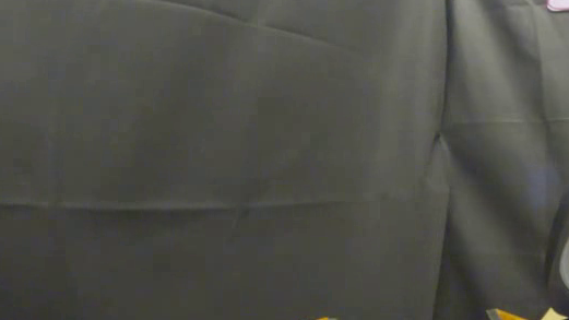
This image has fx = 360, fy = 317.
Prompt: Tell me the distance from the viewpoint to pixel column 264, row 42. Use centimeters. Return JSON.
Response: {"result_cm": 73.1}

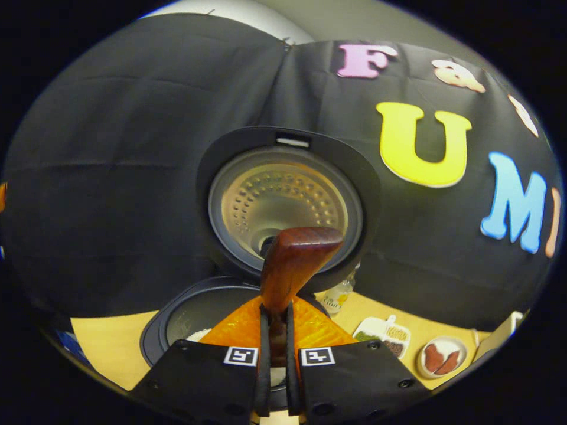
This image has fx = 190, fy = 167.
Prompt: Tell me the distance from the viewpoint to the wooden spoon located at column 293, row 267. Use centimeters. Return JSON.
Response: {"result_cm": 8.3}

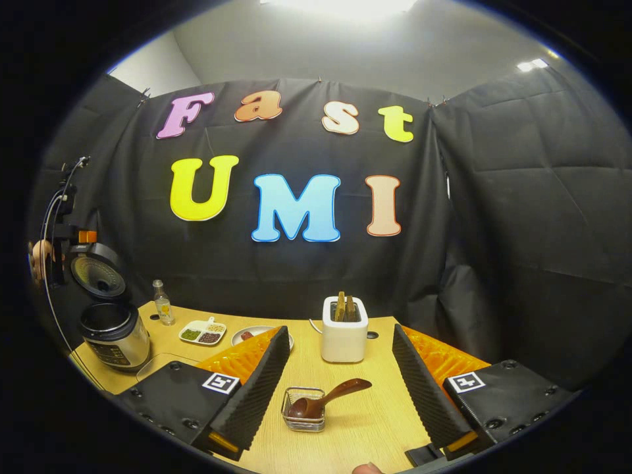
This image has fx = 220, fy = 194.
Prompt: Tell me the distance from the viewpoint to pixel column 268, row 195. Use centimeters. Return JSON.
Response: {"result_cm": 88.1}

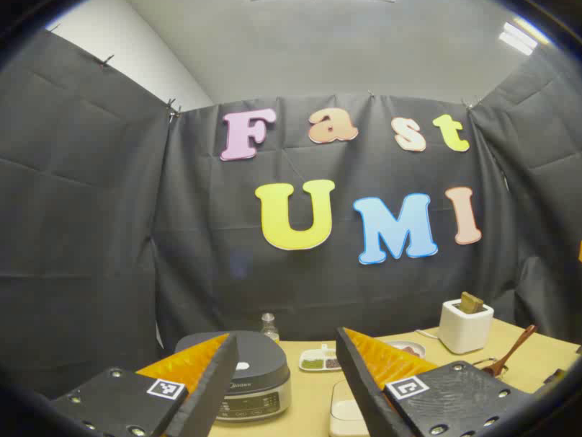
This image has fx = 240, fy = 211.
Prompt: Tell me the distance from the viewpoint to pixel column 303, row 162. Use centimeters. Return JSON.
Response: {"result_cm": 107.8}

